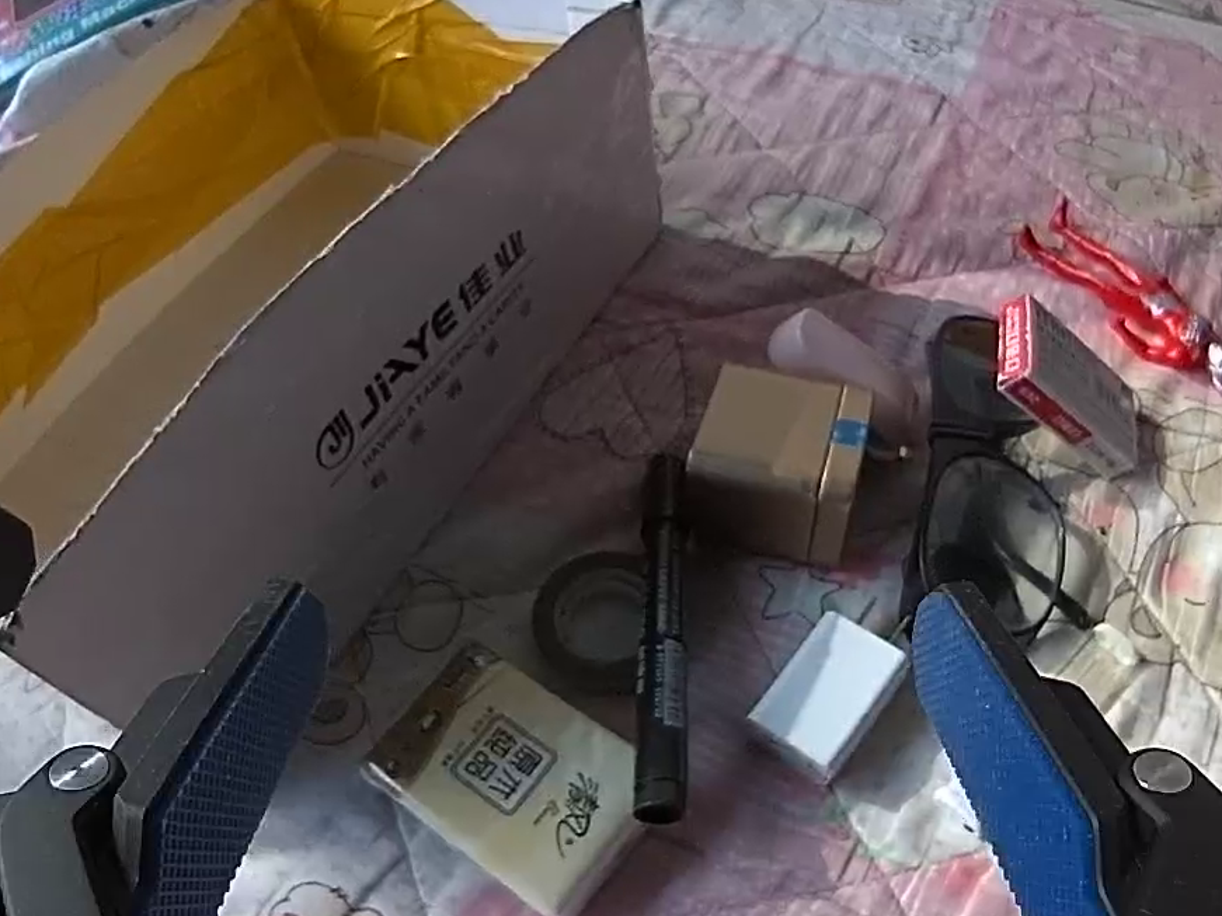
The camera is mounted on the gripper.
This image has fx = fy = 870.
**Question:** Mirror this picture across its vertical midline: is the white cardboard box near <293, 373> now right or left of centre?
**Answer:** right

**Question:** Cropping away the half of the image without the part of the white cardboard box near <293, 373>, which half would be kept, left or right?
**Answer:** left

